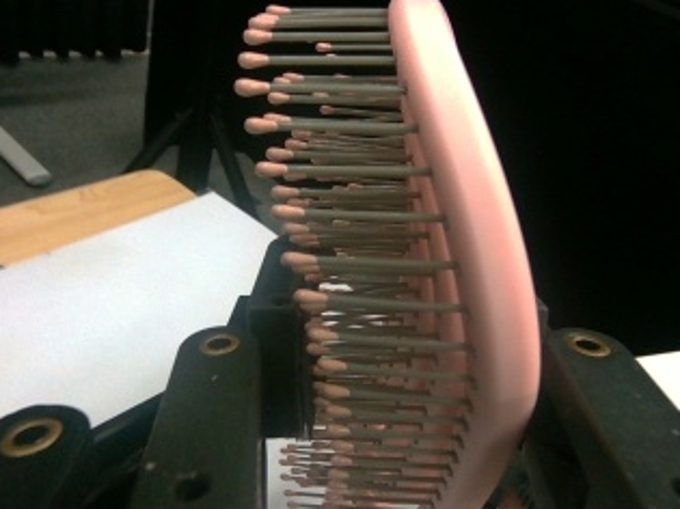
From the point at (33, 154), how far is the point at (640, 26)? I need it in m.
Estimated: 1.7 m.
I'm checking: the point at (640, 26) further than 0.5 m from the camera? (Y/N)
Y
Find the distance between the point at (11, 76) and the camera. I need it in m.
1.9 m from the camera.
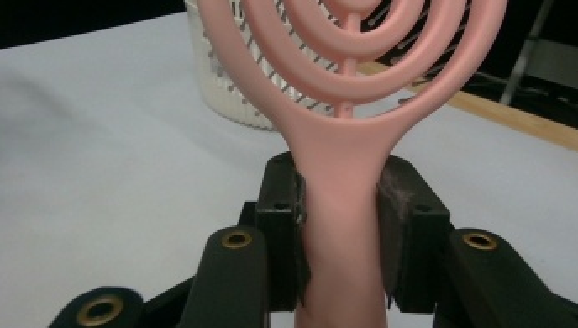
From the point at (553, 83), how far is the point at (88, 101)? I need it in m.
Estimated: 1.7 m.
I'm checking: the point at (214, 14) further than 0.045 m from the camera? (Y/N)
Y
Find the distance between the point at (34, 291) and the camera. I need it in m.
0.2 m from the camera.
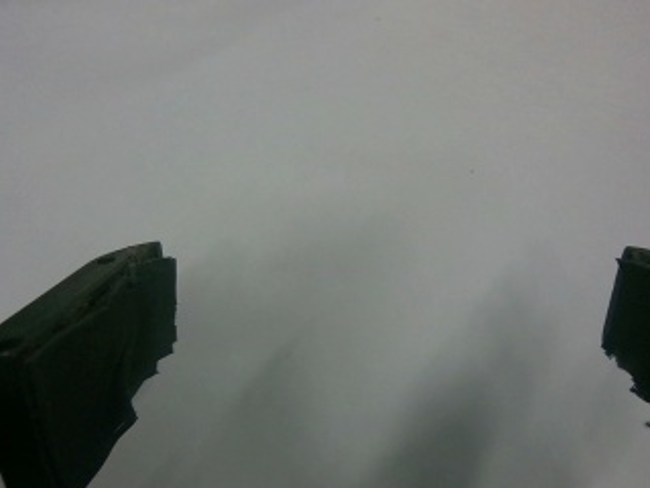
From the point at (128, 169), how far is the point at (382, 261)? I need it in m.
Estimated: 0.1 m.
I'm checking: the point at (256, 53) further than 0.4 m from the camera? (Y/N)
N
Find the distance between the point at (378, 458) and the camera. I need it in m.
0.1 m from the camera.
